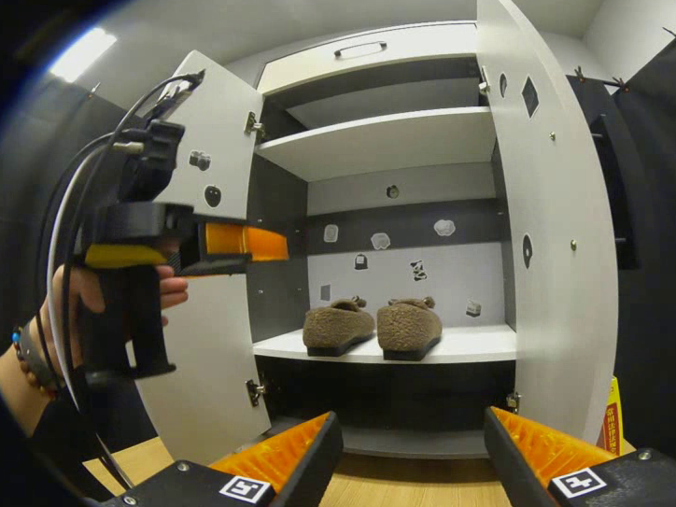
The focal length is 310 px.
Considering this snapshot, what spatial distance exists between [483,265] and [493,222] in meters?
0.13

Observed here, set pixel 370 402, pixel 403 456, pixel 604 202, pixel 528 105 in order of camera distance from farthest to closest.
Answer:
pixel 370 402
pixel 403 456
pixel 528 105
pixel 604 202

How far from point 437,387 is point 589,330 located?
59.8cm

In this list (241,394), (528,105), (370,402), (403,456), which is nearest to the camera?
(528,105)

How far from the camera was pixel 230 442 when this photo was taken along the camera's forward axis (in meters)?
0.42

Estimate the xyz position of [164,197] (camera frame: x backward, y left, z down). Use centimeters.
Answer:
(-38.7, 26.6, -9.7)

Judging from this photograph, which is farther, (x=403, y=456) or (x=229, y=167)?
(x=229, y=167)

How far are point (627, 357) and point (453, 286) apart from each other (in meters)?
0.62

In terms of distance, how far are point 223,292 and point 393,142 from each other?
0.48 metres

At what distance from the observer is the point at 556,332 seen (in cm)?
20.1

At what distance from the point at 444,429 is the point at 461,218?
57.4cm

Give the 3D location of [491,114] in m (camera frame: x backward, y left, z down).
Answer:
(-0.430, -0.255, -0.293)

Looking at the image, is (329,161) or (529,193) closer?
(529,193)

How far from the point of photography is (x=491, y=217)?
68.8cm

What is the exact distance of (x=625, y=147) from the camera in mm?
571

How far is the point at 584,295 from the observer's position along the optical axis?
14.6 cm

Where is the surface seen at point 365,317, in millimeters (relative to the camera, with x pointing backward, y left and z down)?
(-547, -49, 137)

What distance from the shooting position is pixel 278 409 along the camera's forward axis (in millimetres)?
582

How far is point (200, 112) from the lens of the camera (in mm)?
432

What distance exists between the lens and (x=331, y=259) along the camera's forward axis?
0.84 m

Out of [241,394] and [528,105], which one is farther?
[241,394]

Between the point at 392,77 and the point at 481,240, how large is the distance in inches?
19.93

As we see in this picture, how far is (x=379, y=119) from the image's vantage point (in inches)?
19.71
